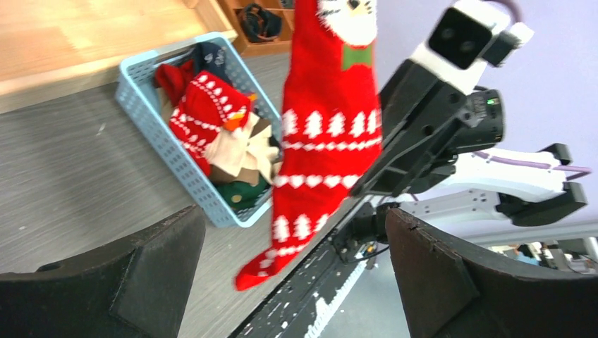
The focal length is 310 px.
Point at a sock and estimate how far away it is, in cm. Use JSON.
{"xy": [331, 105], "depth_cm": 17.9}
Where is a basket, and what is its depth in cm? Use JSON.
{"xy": [137, 98], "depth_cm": 42.3}
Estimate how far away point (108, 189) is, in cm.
42.9
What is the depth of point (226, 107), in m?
0.487
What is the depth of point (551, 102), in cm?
68.0
